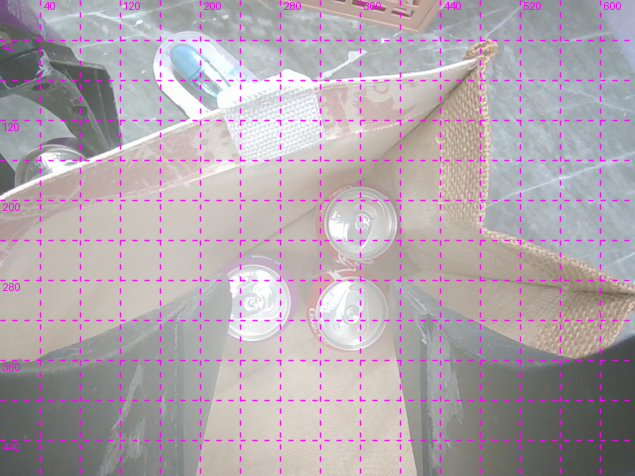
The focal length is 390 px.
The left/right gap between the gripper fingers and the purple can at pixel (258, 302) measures 0.044 meters to the left.
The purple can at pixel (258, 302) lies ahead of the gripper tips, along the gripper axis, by 0.056 meters.
